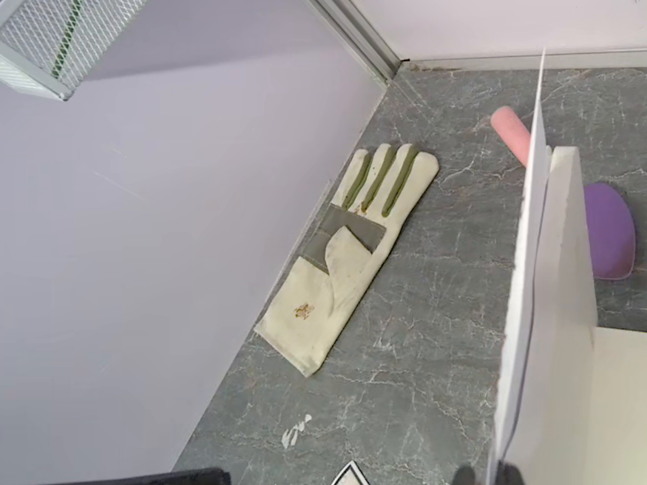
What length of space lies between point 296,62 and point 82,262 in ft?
1.032

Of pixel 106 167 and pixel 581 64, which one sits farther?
pixel 106 167

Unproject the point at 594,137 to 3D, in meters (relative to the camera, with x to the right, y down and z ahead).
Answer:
(0.244, -0.090, 0.403)

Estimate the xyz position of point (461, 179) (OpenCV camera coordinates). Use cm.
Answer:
(14.4, -6.2, 50.6)

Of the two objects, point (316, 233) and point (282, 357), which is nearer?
point (282, 357)

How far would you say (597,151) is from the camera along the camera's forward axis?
39.5cm

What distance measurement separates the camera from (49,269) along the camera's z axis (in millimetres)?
590

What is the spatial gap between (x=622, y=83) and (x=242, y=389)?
50.2 cm

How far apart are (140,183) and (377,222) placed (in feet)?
0.829

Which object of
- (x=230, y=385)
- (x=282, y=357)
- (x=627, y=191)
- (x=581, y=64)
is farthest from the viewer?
(x=230, y=385)

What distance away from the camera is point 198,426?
637 mm

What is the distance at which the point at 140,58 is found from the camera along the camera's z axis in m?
0.594

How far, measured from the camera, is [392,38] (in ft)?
2.237

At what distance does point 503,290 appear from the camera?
409 mm

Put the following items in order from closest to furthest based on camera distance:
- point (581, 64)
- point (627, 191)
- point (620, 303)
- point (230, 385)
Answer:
point (620, 303)
point (627, 191)
point (581, 64)
point (230, 385)

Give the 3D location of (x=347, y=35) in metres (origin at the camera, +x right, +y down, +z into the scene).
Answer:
(0.036, -0.262, 0.685)

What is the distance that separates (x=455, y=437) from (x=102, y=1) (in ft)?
1.340

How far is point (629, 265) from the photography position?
32.2cm

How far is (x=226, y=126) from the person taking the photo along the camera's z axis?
0.646 meters

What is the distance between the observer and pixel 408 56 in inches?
27.28

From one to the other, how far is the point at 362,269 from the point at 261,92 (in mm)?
257

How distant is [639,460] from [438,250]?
25.7 centimetres

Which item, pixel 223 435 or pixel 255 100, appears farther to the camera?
pixel 255 100
